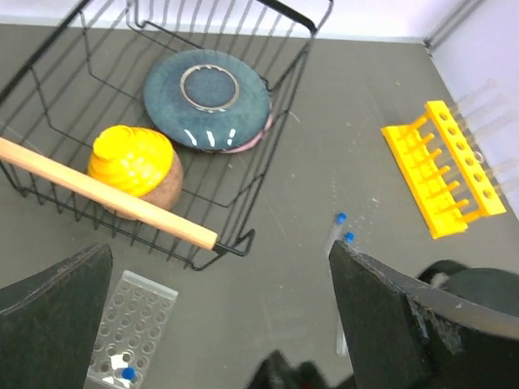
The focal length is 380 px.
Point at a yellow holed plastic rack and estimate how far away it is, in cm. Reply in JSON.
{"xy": [440, 209], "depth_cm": 70.0}
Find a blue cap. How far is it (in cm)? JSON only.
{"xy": [128, 372], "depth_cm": 44.8}
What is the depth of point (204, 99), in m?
0.60
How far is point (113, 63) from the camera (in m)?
0.65
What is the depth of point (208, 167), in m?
0.62
